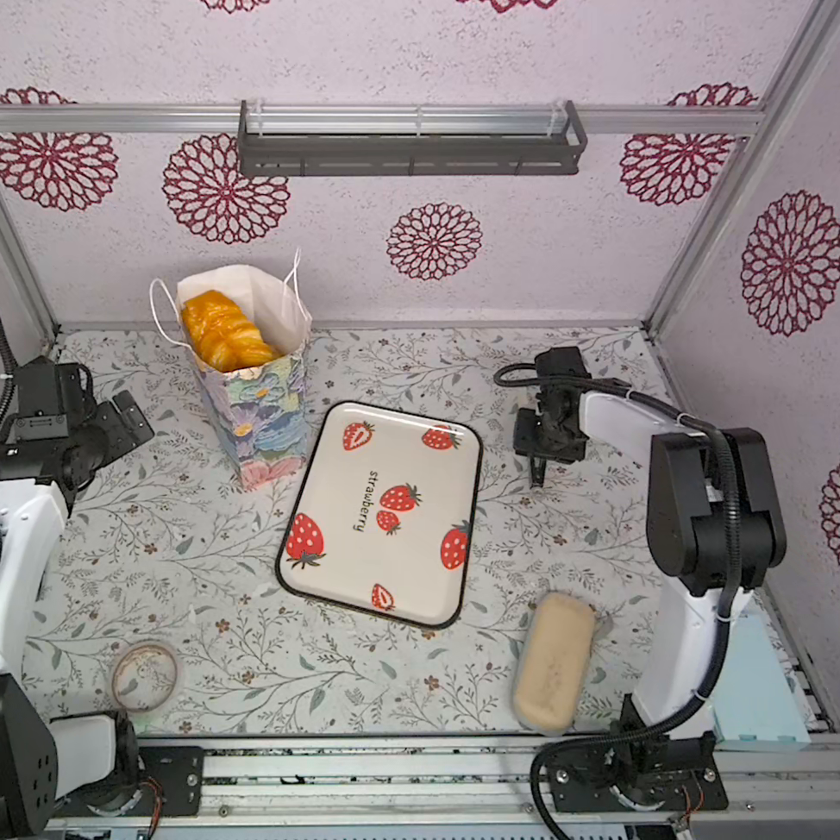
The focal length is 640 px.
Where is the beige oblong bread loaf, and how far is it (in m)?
(558, 638), 0.838 m
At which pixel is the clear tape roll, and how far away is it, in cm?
(147, 671), 84.3 cm
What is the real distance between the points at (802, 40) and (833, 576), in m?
0.721
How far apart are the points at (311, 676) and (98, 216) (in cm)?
80.6
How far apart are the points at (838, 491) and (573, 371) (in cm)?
39.0
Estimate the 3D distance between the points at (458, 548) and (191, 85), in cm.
77.7
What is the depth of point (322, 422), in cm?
108.2
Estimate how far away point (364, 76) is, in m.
0.915
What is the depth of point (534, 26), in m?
0.863
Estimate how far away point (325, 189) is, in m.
1.061
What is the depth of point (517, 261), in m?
1.183
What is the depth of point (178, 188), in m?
1.057
